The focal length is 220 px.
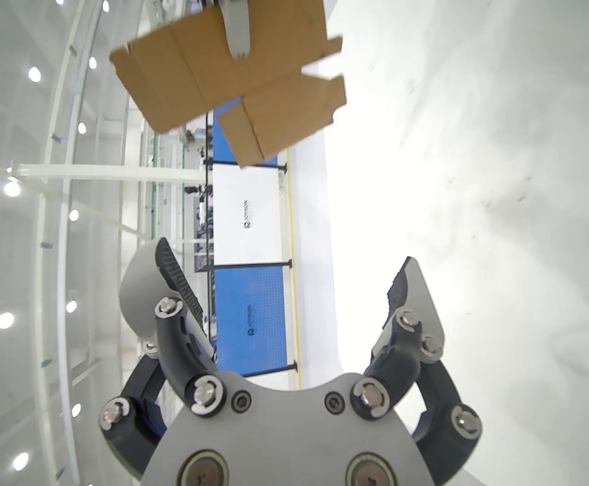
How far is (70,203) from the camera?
346.5 cm

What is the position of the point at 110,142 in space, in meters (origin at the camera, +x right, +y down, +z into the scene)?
(-3.651, -2.198, 4.365)

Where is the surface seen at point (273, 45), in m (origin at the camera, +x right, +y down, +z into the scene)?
(-0.013, -0.207, 0.214)

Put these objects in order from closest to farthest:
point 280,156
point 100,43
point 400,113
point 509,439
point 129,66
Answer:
point 129,66 < point 509,439 < point 400,113 < point 280,156 < point 100,43

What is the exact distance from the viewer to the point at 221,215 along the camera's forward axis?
9.764 ft

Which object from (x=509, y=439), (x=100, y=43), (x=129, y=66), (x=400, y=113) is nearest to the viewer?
(x=129, y=66)

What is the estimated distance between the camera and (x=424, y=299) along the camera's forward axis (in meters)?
0.096

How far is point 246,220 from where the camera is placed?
306.9cm

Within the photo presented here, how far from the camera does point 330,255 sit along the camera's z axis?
6.771ft

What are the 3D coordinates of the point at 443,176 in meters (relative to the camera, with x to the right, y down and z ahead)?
(0.225, -0.103, 0.308)

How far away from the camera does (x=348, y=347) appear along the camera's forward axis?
0.549m

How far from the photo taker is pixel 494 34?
0.223m

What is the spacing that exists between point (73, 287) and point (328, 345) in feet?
14.457

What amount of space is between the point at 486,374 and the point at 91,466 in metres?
6.230

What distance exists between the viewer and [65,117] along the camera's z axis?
3233 mm

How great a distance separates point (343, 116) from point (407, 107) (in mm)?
218

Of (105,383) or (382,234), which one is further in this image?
(105,383)

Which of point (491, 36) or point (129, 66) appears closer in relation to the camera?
point (129, 66)

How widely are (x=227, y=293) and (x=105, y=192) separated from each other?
376.4cm

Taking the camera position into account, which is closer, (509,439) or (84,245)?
(509,439)

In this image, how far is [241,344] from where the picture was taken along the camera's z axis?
9.421ft

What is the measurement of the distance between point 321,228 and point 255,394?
220.4 cm

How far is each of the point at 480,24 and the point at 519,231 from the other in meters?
0.263
